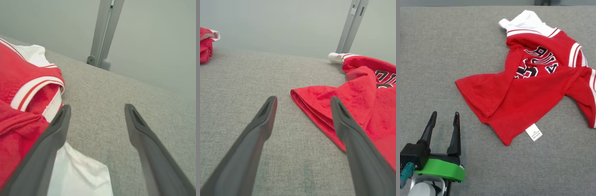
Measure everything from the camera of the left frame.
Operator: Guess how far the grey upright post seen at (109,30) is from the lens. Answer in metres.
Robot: 0.500
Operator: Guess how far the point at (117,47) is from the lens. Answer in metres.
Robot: 0.531
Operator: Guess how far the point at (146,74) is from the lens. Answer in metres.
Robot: 0.568
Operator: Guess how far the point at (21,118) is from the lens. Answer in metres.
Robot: 0.124
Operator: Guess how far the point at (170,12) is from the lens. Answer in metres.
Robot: 0.418
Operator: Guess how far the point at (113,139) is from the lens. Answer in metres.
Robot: 0.171
